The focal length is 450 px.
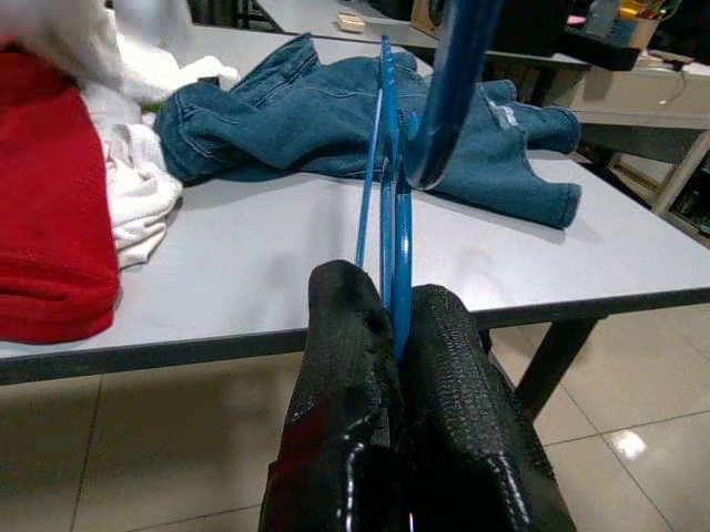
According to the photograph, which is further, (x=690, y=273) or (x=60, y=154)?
(x=690, y=273)

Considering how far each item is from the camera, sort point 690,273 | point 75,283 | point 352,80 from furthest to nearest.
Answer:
1. point 352,80
2. point 690,273
3. point 75,283

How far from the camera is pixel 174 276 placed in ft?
0.75

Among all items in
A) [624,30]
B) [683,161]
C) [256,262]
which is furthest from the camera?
[683,161]

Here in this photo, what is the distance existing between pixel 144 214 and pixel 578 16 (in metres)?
1.18

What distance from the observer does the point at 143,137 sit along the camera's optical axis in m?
0.27

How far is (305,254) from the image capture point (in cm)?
26.0

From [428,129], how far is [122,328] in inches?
6.99

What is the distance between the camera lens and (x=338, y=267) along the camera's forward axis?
3.44 inches

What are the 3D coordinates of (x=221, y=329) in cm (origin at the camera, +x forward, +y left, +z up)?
(20.4, 6.0, -3.1)

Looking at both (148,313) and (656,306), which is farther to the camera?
(656,306)

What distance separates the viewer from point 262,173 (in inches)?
12.89

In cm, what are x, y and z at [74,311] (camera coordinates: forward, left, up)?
(18.0, 11.2, -2.0)

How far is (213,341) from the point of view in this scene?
0.657ft

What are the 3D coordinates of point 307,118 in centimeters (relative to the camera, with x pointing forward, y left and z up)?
(33.6, 3.4, 10.7)

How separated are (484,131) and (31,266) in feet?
1.17

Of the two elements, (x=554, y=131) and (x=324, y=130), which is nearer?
(x=324, y=130)

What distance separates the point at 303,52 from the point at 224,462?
0.79 meters

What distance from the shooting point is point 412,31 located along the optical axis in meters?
0.96

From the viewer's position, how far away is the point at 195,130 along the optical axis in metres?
0.29

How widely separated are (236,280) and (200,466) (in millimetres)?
797

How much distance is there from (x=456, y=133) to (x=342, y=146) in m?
0.30

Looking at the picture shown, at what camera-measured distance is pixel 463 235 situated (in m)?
0.30
